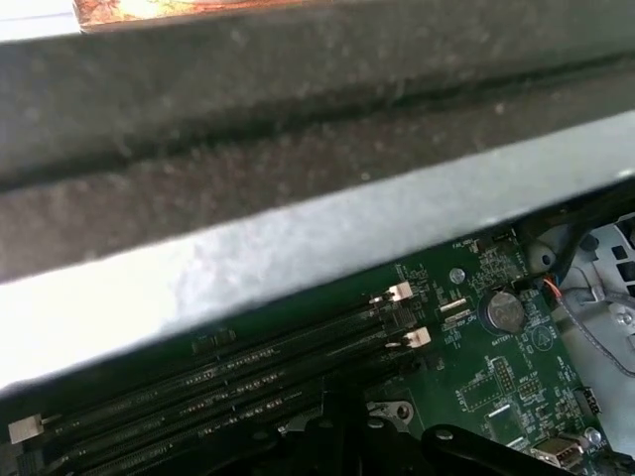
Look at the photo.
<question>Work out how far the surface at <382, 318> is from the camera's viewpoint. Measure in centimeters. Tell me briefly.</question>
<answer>Roughly 17.8 cm.</answer>
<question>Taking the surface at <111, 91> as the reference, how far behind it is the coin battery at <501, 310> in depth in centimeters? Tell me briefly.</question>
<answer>16.6 cm more distance.</answer>
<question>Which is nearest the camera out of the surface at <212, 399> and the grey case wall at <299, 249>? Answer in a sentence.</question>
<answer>That's the grey case wall at <299, 249>.</answer>
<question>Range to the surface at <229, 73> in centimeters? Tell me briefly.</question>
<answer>Roughly 2.4 cm from the viewpoint.</answer>
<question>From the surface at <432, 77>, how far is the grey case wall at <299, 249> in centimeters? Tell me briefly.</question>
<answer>About 1.6 cm.</answer>
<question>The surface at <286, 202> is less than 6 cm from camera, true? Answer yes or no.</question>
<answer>yes</answer>
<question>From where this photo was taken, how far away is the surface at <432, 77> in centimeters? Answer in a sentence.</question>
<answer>The depth is 2.8 cm.</answer>
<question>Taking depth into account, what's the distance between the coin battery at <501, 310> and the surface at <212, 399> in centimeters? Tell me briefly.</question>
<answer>Roughly 13.8 cm.</answer>
